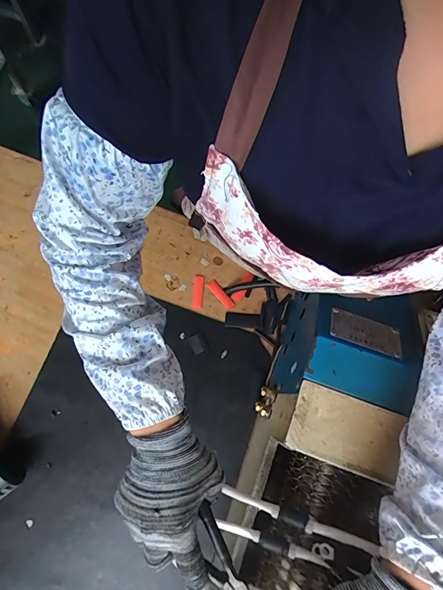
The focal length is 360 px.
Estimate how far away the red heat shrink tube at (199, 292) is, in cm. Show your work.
Opposite edges: (199, 275), (196, 310)
Real span ~ 6.3 cm
Apparent span = sqrt((199 - 196)**2 + (310 - 275)**2) = 35 px
Depth = focal length * real span / apparent span = 360 * 6.3 / 35 = 64.8 cm
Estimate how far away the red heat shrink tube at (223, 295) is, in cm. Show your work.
Opposite edges: (209, 281), (232, 308)
Real span ~ 6.4 cm
Apparent span = sqrt((232 - 209)**2 + (308 - 281)**2) = 35 px
Depth = focal length * real span / apparent span = 360 * 6.4 / 35 = 65.8 cm
